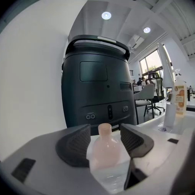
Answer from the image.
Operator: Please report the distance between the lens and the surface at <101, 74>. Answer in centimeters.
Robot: 31.6 cm.
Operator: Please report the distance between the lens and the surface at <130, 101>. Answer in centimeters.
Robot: 37.8 cm.
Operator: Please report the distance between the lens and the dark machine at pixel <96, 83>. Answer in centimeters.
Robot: 31.0 cm.
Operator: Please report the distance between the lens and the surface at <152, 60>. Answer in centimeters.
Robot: 314.5 cm.
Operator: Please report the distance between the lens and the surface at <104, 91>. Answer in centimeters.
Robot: 32.0 cm.
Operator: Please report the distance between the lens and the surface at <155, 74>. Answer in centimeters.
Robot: 104.3 cm.
